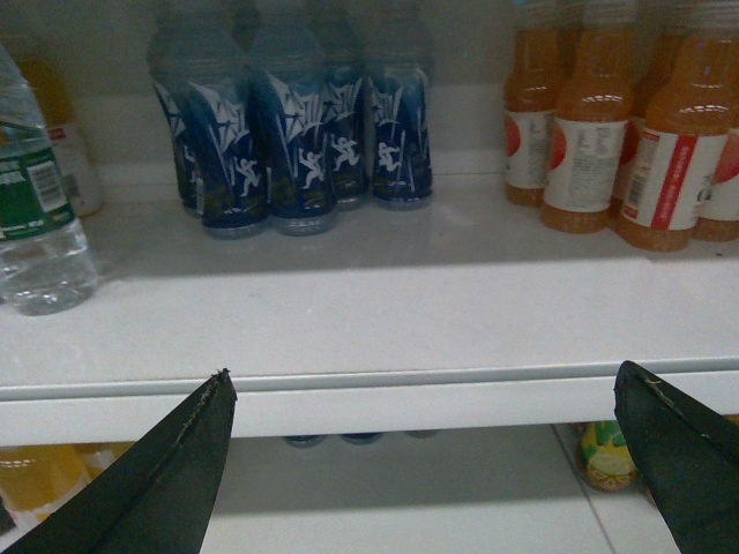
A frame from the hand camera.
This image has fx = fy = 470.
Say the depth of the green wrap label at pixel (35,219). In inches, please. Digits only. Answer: 12.3
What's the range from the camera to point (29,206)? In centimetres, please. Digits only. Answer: 30.6
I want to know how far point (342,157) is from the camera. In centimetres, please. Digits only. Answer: 48.2
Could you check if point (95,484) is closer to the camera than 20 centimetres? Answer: yep
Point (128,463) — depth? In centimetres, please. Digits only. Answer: 7.2
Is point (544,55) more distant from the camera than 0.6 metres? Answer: nope
